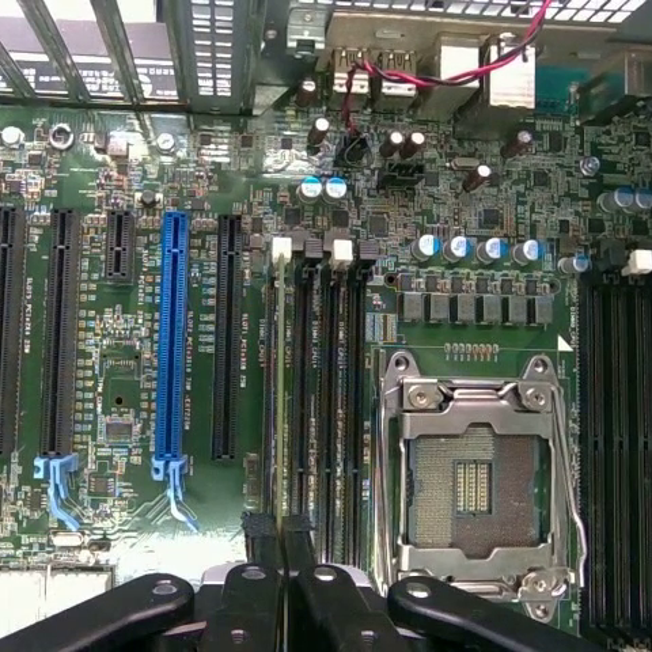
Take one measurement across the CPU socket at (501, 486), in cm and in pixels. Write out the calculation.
Physical size ≈ 7.7 cm
Edges: (375, 481), (570, 489)
Apparent size = sqrt((570 - 375)^2 + (489 - 481)^2) = 195 px
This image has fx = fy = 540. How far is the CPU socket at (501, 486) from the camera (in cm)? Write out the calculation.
Distance from the camera = focal length * physical size / apparent size = 540 * 7.7 / 195 = 21.3 cm
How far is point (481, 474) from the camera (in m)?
0.204
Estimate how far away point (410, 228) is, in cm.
21.1
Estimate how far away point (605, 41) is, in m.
0.188
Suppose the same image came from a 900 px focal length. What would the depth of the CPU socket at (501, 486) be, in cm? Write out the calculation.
Distance from the camera = focal length * physical size / apparent size = 900 * 7.7 / 195 = 35.5 cm
